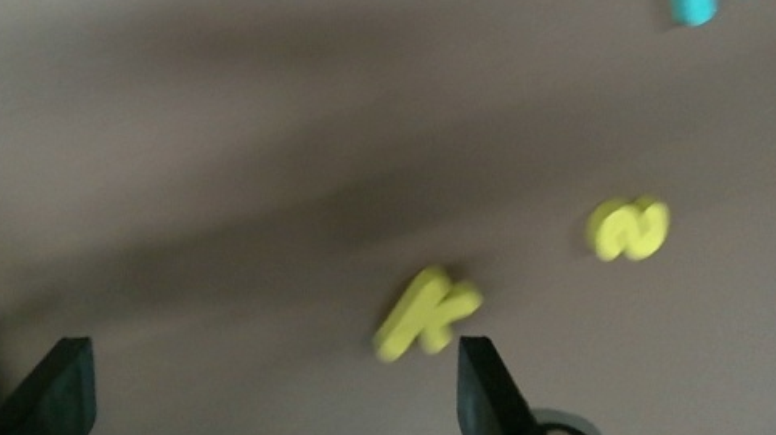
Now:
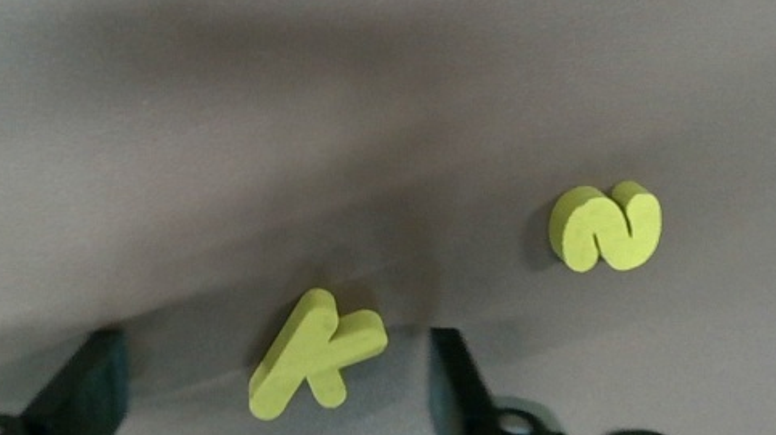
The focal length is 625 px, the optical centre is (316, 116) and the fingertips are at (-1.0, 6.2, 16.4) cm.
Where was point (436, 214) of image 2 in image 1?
[513, 216]
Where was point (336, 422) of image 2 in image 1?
[436, 363]
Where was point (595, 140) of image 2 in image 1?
[623, 165]
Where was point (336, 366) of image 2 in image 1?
[443, 321]
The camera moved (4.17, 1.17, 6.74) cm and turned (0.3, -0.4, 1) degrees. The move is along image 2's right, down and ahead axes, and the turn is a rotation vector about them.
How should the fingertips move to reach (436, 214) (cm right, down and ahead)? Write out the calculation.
Match in image 1: (513, 216)
Lens distortion: small
With the camera's turn undone = (513, 216) rotated by (-0.3, 0.4, -1) degrees = (520, 216)
Shift in x = 520 − 436 = 84 px
Pixels from centre = 520 − 316 = 204 px
Depth = (focal length × move right − pixels from centre × move ahead) / shift = (625 × 4.17 − 204 × 6.74) / 84 = (2606.25 − 1374.96) / 84 = 1231.29 / 84 = 14.7 cm
Right of the camera = (x − centre x) × depth / focal length = (436 − 316) × 14.7 / 625 = 2.8 cm
Down from the camera = (y − centre y) × depth / focal length = (214 − 116) × 14.7 / 625 = 2.3 cm
From the fingertips = (right, down, depth) − fingertips = (2.8, 2.3, 14.7) − (-1.0, 6.2, 16.4) = (3.8, -3.9, -1.7) cm
Between the fingers? no
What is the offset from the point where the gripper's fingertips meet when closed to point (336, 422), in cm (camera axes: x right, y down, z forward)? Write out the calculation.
Match in image 1: (436, 363)
Lens distortion: small
With the camera's turn undone = (436, 363) rotated by (-0.3, 0.4, -1) degrees = (445, 365)
Shift in x = 445 − 336 = 109 px
Pixels from centre = 445 − 316 = 129 px
Depth = (focal length × move right − pixels from centre × move ahead) / shift = (625 × 4.17 − 129 × 6.74) / 109 = (2606.25 − 869.46) / 109 = 1736.79 / 109 = 15.9 cm
Right of the camera = (x − centre x) × depth / focal length = (336 − 316) × 15.9 / 625 = 0.5 cm
Down from the camera = (y − centre y) × depth / focal length = (422 − 116) × 15.9 / 625 = 7.8 cm
From the fingertips = (right, down, depth) − fingertips = (0.5, 7.8, 15.9) − (-1.0, 6.2, 16.4) = (1.5, 1.6, -0.5) cm
Between the fingers? maybe
